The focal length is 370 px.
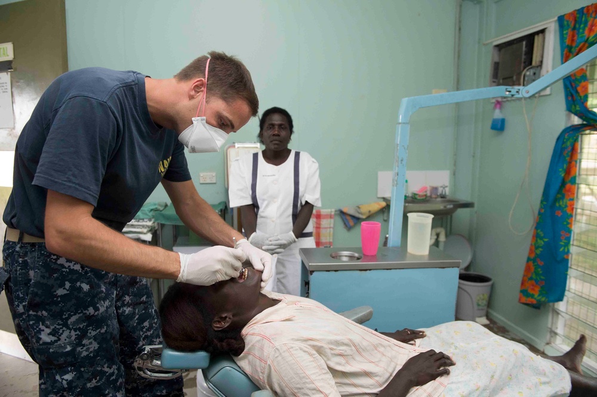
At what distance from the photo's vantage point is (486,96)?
1703mm

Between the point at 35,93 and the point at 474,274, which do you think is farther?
the point at 474,274

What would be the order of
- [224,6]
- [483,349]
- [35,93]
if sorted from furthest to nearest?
[224,6] > [35,93] > [483,349]

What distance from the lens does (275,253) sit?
7.45ft

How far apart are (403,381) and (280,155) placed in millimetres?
1684

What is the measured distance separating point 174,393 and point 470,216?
296 cm

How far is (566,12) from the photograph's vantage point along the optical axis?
7.92 feet

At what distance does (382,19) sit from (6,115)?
9.74 feet

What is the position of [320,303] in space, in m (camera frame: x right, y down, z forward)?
(0.08, 0.39, 1.37)

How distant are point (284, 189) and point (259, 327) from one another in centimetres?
143

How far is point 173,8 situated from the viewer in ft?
9.62

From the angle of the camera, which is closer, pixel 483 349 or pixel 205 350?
pixel 205 350

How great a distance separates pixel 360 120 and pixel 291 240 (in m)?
1.50

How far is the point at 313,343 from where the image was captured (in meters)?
1.07

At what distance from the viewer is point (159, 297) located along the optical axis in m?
2.96

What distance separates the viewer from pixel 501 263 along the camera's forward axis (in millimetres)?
3045

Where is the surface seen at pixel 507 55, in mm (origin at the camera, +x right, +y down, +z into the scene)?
(1680, -1153, 2988)

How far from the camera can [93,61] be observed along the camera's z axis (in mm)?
2922

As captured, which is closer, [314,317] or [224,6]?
[314,317]

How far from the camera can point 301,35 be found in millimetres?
3117

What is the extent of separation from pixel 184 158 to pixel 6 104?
1875 mm

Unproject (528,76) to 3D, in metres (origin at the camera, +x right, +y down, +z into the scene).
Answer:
(1.70, -0.91, 2.76)

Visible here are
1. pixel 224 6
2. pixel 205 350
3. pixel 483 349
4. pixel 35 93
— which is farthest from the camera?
pixel 224 6
